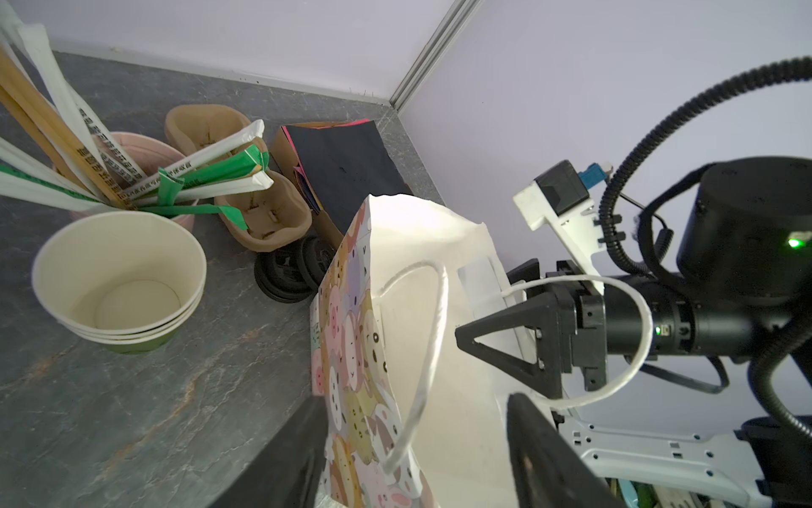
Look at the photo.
### What distance along the pointing axis separates the jaws from the pink cup (centimetres)?
22.7 cm.

### Is the paper bag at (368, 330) left or right of the gripper, and by how much (centimetres)?
2.8 cm left.

### How far should the hand move laterally to line up with the pink cup (centimetres)?
25.1 cm left.

### What is the depth value of the paper bag (centimetres)?
19.5 cm.

### In this wrist-cam shot, should you move up or down to point straight at the pink cup?
Up.

